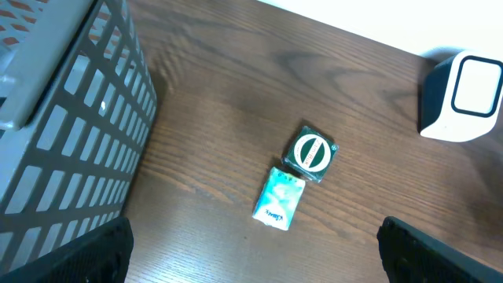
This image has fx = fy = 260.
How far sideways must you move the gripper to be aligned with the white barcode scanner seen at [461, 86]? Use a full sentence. Measured left/right from the fingertips, the white barcode scanner seen at [461, 86] sits 30.6 cm right.
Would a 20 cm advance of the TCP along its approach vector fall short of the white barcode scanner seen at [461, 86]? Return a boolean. true
